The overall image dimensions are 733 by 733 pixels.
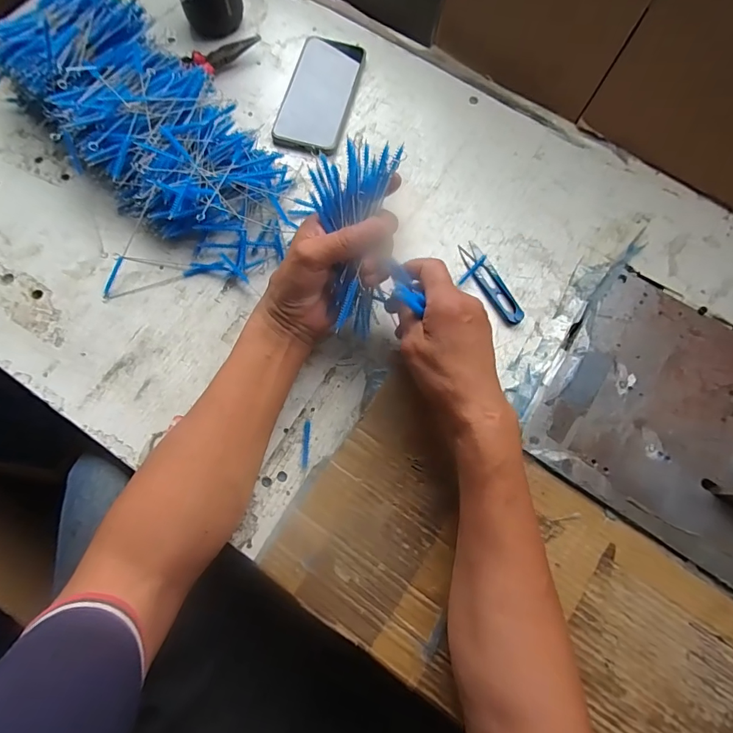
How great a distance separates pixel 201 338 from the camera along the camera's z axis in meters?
0.417

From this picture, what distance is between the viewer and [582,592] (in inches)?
14.75

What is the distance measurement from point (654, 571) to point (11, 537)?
44.40 inches

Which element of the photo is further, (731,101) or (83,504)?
(731,101)

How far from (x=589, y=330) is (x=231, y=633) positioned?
0.467 m

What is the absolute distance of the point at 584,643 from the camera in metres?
0.365

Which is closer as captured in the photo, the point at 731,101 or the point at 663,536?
the point at 663,536

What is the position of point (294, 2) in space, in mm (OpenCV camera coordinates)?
(-97, -491, 538)

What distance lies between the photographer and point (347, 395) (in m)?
0.412

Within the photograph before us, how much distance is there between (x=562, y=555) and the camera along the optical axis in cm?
38.3

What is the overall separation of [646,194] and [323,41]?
434 mm

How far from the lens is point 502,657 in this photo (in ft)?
0.962

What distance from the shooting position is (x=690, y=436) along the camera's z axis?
406 millimetres

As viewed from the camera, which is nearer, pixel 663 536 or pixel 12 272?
pixel 663 536

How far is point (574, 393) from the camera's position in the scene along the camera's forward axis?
1.342 ft

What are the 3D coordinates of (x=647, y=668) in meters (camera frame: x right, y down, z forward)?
(0.229, 0.246, 0.364)

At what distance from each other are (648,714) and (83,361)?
0.579 metres

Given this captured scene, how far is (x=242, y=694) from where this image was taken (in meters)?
0.427

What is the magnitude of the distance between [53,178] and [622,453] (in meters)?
0.661

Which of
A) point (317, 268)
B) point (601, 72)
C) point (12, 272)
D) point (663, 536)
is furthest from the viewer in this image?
point (601, 72)

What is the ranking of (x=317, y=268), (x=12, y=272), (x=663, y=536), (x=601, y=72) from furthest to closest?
(x=601, y=72), (x=12, y=272), (x=663, y=536), (x=317, y=268)

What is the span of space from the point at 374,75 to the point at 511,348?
0.384 meters

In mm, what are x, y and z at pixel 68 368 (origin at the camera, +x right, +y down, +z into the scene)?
(-292, 2, 404)
